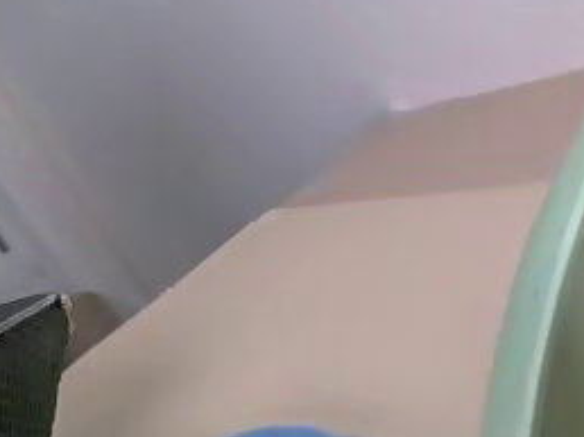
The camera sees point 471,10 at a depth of 82.5 cm.
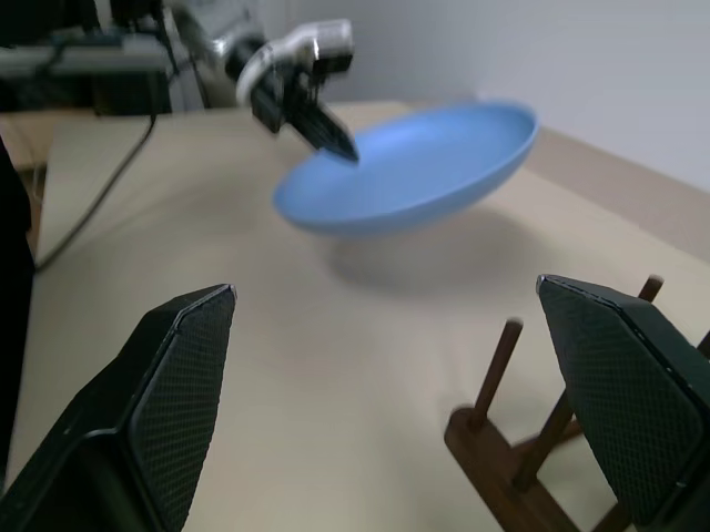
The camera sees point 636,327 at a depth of 6.9 cm.
